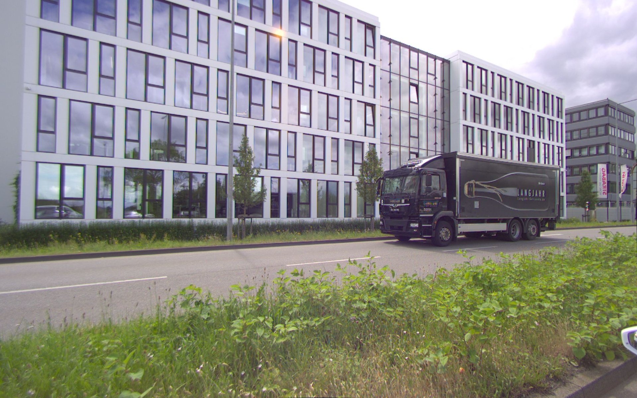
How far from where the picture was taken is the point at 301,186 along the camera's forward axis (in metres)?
31.3

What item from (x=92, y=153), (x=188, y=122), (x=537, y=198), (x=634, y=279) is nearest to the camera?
(x=634, y=279)

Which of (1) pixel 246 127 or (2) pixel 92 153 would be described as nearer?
(2) pixel 92 153

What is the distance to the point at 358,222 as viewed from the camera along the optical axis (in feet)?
90.0

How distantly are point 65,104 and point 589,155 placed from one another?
7742 cm

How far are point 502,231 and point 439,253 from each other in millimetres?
6756

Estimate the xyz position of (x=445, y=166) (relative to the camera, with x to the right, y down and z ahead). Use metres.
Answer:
(4.97, -1.33, 13.00)

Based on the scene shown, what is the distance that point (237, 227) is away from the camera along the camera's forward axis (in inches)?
874

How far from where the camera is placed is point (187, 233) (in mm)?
20445

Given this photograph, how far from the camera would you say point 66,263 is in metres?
7.87

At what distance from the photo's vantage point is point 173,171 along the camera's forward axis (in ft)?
69.9

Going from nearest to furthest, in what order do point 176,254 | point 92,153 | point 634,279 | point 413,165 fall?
point 634,279
point 176,254
point 413,165
point 92,153

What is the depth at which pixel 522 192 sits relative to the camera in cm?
1461

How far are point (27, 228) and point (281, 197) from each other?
14.6m

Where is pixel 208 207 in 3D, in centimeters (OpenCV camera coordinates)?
(-761, 37, 2220)

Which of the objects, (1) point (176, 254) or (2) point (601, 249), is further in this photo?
(1) point (176, 254)

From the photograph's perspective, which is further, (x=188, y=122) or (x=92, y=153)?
(x=188, y=122)

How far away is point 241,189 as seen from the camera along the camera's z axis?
18528mm

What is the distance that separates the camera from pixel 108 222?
1838 cm

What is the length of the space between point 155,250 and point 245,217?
44.5ft

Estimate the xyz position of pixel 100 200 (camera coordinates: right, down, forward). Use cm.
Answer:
(-1298, -3, 1919)

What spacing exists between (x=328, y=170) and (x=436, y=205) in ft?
51.7

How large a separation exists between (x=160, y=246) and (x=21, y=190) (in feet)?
43.8
